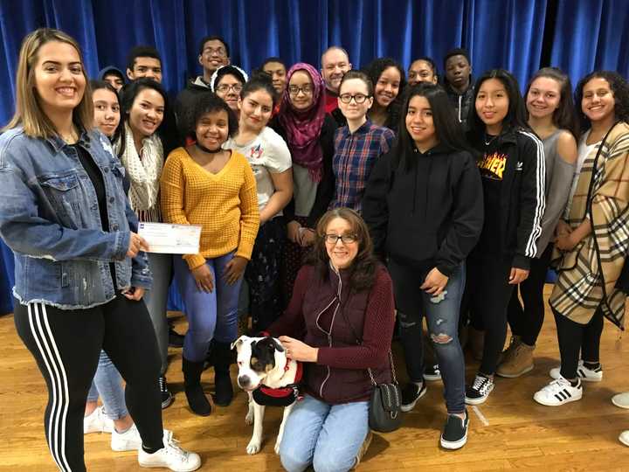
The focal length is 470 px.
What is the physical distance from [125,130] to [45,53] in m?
0.66

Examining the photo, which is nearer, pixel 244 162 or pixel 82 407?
pixel 82 407

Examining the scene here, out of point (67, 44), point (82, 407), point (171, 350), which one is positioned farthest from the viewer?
point (171, 350)

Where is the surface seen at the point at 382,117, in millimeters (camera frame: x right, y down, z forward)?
(356, -622, 2455)

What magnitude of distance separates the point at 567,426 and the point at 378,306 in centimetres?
111

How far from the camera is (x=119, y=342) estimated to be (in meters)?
1.45

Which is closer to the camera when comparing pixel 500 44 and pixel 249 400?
pixel 249 400

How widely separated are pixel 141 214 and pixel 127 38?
71.9 inches

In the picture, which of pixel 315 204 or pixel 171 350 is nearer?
pixel 315 204

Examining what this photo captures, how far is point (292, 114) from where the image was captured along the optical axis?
2.30 metres

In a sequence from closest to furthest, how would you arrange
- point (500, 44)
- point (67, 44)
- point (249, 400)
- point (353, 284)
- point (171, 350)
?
point (67, 44) → point (353, 284) → point (249, 400) → point (171, 350) → point (500, 44)

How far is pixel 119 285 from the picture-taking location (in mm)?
1388

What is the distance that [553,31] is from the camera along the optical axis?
11.7 ft

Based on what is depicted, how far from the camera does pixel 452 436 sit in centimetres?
192

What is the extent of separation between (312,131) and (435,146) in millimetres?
665

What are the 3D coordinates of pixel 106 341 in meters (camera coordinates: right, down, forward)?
(-0.64, 0.32, 1.44)

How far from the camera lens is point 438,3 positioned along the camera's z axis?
335 centimetres

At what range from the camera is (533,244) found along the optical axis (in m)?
1.89

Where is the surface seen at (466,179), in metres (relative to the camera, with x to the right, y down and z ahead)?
(0.58, -0.21, 1.78)

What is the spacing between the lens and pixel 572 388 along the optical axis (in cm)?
222

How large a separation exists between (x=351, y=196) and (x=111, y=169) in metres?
1.08

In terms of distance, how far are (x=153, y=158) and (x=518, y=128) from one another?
1475 mm

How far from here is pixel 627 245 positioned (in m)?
1.99
